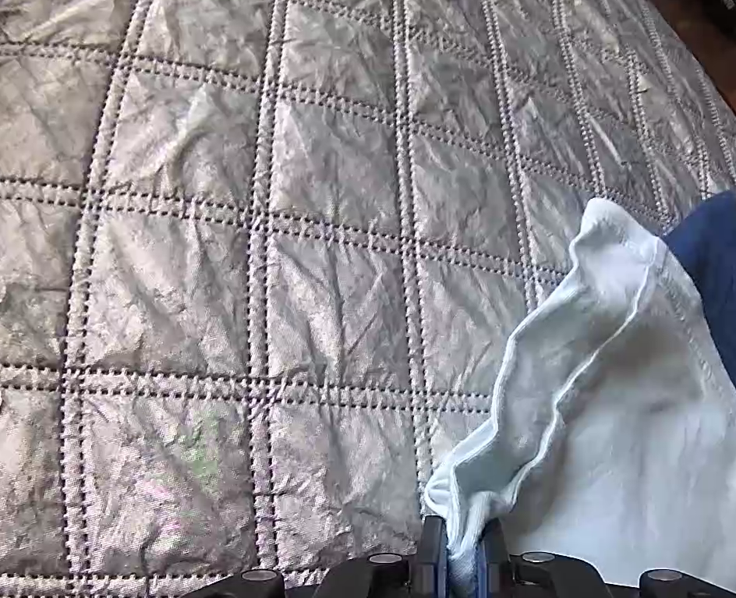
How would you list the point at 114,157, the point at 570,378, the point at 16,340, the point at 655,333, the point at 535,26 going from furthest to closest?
the point at 535,26 → the point at 655,333 → the point at 570,378 → the point at 114,157 → the point at 16,340

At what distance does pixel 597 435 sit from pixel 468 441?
0.053 metres

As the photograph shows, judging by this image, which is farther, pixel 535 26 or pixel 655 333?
pixel 535 26

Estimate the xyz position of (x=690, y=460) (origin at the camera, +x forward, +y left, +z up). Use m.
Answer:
(0.211, -0.134, -0.065)

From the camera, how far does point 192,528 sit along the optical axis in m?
0.134

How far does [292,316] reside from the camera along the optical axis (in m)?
0.166

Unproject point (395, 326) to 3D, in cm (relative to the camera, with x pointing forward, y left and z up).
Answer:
(17.9, -0.8, -0.8)

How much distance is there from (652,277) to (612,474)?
3.29 inches

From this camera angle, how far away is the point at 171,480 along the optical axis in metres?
0.136

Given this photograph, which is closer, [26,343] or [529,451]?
[26,343]

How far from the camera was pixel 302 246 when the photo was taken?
175 mm

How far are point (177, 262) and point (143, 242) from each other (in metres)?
0.011

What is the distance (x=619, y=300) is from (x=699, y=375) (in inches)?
2.79

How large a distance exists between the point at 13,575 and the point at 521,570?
11.9cm

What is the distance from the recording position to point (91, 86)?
160 mm

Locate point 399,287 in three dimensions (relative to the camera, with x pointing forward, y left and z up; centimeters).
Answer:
(18.4, -1.0, 0.4)

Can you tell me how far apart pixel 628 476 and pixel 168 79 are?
0.692 feet

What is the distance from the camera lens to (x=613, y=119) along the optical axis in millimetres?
277

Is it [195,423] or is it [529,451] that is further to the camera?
[529,451]

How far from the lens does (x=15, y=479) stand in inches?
4.69

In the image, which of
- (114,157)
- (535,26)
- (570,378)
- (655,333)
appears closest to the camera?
(114,157)

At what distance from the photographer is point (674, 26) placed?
0.712 m

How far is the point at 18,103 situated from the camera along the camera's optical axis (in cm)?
14.8
